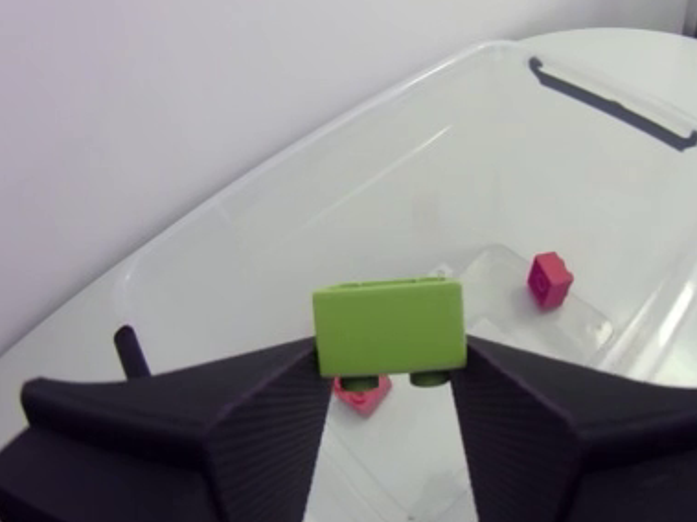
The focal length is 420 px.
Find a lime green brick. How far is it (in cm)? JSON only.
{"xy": [390, 324], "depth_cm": 8.7}
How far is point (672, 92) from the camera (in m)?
0.485
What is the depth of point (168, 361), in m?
0.154
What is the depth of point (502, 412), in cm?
6.3
